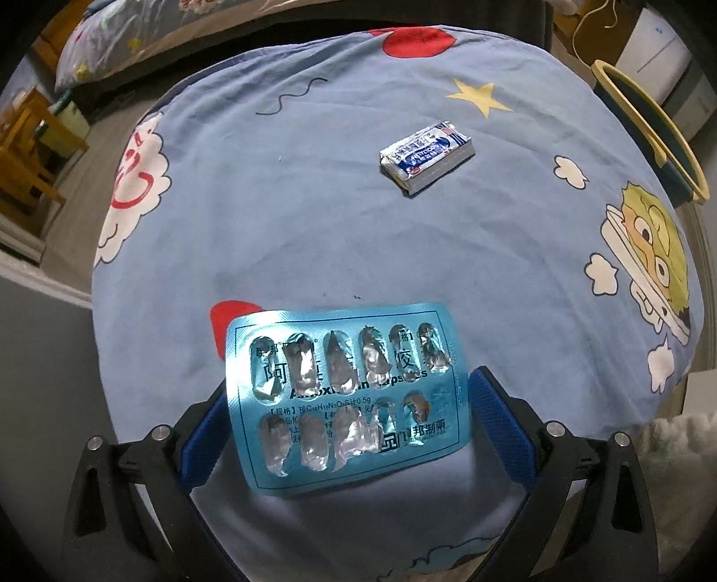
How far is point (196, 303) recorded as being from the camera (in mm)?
122

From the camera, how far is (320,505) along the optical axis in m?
0.10

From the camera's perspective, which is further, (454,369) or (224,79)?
(224,79)

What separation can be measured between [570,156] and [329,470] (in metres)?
0.25

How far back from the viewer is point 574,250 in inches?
4.97

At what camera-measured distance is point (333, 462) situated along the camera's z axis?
0.09 meters

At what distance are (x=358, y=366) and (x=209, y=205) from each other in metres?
0.12

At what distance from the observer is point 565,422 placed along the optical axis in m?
0.10

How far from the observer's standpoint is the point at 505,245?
0.13m

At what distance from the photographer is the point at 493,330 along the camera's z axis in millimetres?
117

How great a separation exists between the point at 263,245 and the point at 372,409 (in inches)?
3.61

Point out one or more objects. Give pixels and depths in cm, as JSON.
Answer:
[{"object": "blue cartoon cloth", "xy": [269, 224], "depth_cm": 13.4}, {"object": "empty blue blister pack", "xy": [345, 395], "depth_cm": 9.3}]

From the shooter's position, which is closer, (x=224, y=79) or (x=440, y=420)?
(x=440, y=420)

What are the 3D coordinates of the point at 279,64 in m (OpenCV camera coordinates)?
(-0.066, -0.191, 0.168)

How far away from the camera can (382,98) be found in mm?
162

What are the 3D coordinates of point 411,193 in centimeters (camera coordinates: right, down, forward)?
(2.8, -5.2, 14.0)

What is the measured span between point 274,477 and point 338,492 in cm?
3.7

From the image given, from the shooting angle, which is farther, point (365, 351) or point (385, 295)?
point (385, 295)
